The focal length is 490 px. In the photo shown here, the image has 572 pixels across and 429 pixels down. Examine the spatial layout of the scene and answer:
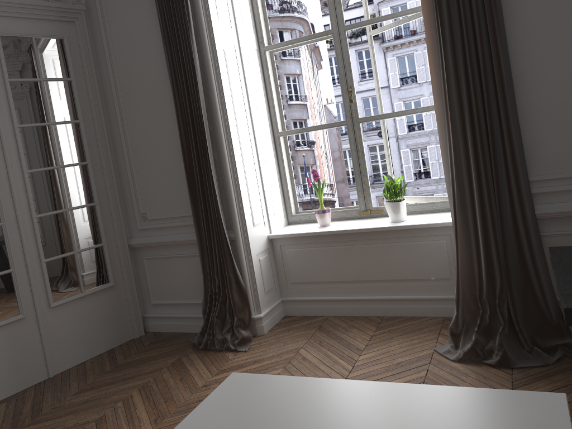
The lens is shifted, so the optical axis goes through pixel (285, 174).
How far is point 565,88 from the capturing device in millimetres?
2749

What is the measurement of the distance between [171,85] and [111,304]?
183cm

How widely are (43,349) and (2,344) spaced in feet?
0.94

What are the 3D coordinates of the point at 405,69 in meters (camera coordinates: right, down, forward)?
(1.59, -1.39, 6.55)

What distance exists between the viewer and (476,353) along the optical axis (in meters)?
2.80

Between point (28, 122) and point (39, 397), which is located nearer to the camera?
point (39, 397)

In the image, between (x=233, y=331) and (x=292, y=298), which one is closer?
(x=233, y=331)

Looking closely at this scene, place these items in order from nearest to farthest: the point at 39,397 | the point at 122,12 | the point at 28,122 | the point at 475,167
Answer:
the point at 475,167
the point at 39,397
the point at 28,122
the point at 122,12

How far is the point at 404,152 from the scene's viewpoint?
6682 millimetres

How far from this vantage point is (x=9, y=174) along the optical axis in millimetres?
3489

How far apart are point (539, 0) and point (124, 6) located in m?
2.97

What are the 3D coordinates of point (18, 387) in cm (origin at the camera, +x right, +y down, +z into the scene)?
(-186, 148, 343)

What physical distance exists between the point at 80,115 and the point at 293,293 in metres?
2.22

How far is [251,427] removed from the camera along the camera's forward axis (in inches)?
47.3

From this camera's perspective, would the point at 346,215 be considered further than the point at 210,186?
Yes

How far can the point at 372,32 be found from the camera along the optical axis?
426 cm

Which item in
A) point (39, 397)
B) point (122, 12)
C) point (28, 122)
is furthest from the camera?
point (122, 12)

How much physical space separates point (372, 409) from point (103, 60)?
12.1ft

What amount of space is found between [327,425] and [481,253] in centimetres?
203

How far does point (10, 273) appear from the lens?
3456 mm

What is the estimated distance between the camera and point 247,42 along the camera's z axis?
13.3 ft

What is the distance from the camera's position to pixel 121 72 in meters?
4.03

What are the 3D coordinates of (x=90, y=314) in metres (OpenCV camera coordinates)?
(-1.53, 1.09, 3.86)
